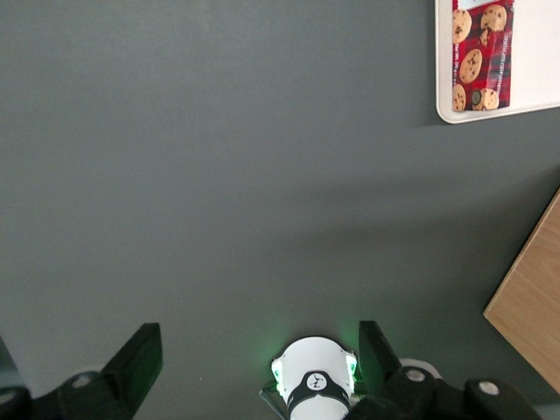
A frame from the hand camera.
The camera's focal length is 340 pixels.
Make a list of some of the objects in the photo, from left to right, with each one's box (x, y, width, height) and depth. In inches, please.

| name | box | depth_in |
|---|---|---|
| white tray | [435, 0, 125, 123] | 21.3 |
| red cookie package | [452, 0, 62, 112] | 19.6 |
| brown wooden board | [485, 191, 75, 202] | 24.1 |

